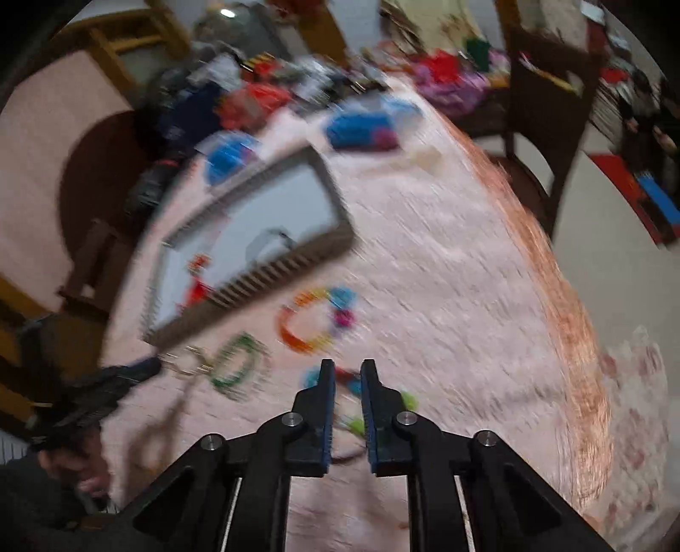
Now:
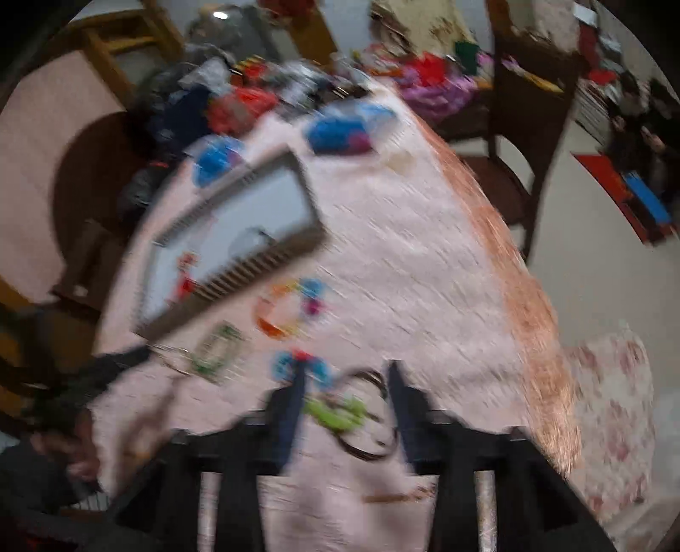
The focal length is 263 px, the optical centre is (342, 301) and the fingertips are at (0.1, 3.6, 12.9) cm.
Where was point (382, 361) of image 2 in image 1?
[422, 380]
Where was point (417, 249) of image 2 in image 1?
[454, 255]
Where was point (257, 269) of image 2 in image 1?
[278, 275]
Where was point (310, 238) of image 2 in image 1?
[338, 241]
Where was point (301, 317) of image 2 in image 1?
[329, 329]
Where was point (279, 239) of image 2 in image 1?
[302, 241]
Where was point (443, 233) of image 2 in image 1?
[480, 238]
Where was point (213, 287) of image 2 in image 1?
[229, 293]
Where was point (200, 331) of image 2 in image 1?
[215, 342]
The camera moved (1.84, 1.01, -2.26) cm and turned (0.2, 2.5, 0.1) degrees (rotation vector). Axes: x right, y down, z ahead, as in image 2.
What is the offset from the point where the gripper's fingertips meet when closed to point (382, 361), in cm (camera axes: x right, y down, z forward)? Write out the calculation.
In image 1: (422, 380)
Lens distortion: too large to triangulate
Estimated depth ≈ 20.5 cm
Right of the camera ≈ 3.2 cm
Down from the camera ≈ 4.9 cm
From the fingertips = (right, down, depth) − fingertips = (3.2, 4.9, 20.5) − (0.1, 3.6, 12.9) = (3.1, 1.3, 7.6) cm
Between the fingers? no
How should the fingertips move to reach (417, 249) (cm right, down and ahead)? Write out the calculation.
In image 1: (454, 255)
Lens distortion: too large to triangulate
Estimated depth ≈ 24.5 cm
Right of the camera ≈ 7.3 cm
Down from the camera ≈ -5.0 cm
From the fingertips = (right, down, depth) − fingertips = (7.3, -5.0, 24.5) − (0.1, 3.6, 12.9) = (7.2, -8.6, 11.6) cm
Between the fingers? no
